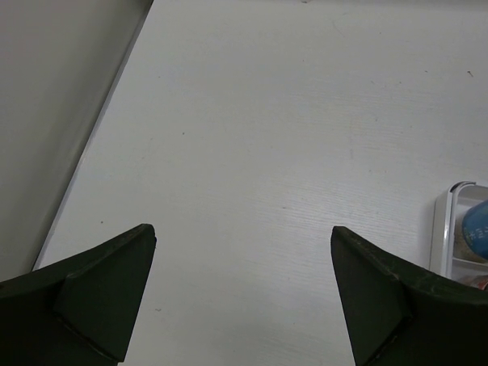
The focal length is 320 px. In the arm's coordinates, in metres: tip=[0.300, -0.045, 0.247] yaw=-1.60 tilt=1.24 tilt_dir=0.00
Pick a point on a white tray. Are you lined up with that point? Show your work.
White tray: at (464, 195)
Where the gripper would land if it went straight down: (270, 282)
Gap right in the image ≈ 0.221 m
Gap up in the image ≈ 0.088 m
Image right, in the arm's axes = (cos(yaw), sin(yaw)) = (cos(-1.60), sin(-1.60)) = (-0.029, -1.000)
Image up, in the arm's axes = (-sin(yaw), cos(yaw)) = (1.000, -0.029)
Move = gap right × image right + gap up × image up = 0.221 × (-0.029, -1.000) + 0.088 × (1.000, -0.029) = (0.082, -0.224) m
Target = tip + move = (0.300, -0.045) + (0.082, -0.224) = (0.382, -0.269) m
Length of the move = √(0.082² + (-0.224)²) = 0.239 m
Lined up (within 0.02 m)? 0.239 ≥ 0.02, so no
